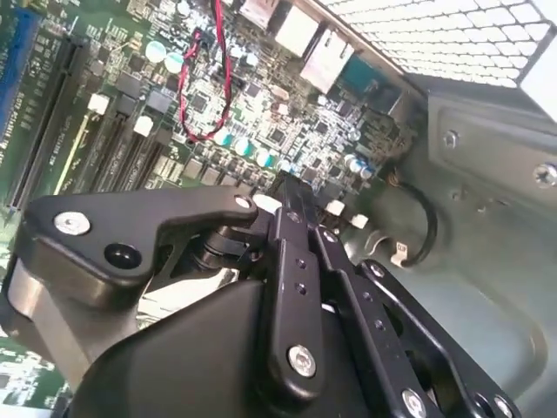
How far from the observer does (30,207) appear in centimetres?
6.5

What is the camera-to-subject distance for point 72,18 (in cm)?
15.0

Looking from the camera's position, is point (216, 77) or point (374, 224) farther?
point (374, 224)

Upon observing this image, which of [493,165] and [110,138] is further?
[110,138]

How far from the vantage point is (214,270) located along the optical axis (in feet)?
0.359

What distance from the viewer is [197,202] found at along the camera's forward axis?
98 millimetres

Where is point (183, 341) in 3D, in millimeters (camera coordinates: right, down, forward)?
(-17, 25, 63)

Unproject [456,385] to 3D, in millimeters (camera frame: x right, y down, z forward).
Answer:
(44, 44, 84)

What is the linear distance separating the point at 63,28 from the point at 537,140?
0.626ft

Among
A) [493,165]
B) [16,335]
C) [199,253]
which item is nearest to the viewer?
[16,335]

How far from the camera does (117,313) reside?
6.7 cm

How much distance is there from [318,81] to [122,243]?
12.2 centimetres

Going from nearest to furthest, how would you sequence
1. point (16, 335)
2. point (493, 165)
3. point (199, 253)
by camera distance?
1. point (16, 335)
2. point (199, 253)
3. point (493, 165)

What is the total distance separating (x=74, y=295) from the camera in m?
0.064

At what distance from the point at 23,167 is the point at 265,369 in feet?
0.547

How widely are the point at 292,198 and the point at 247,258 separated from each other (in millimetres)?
38

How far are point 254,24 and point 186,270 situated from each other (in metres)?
0.124

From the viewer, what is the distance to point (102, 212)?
0.244 feet

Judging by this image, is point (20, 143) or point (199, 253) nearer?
point (199, 253)

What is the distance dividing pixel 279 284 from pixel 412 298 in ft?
0.186

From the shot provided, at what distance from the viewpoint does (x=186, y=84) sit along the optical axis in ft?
0.562

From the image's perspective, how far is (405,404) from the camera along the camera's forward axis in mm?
64

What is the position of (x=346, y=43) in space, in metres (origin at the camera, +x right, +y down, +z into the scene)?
(0.031, -0.074, 0.154)
